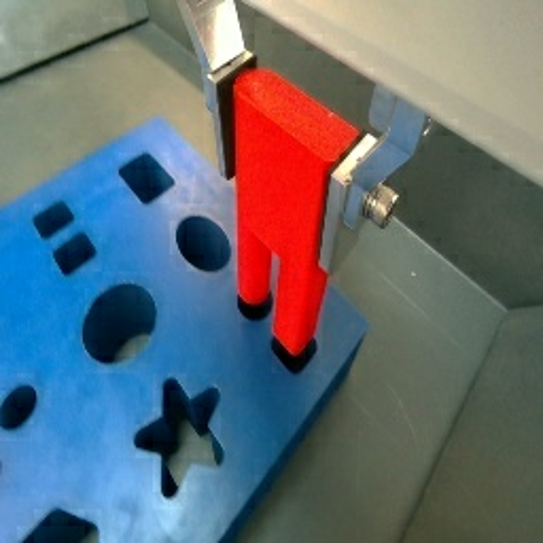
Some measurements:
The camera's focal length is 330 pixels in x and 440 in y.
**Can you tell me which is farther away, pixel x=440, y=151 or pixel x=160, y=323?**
Pixel x=440, y=151.

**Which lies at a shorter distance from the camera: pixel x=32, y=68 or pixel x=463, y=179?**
Pixel x=463, y=179.

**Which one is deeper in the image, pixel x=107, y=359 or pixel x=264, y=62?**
Pixel x=264, y=62.

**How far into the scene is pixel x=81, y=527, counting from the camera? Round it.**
0.18 m.

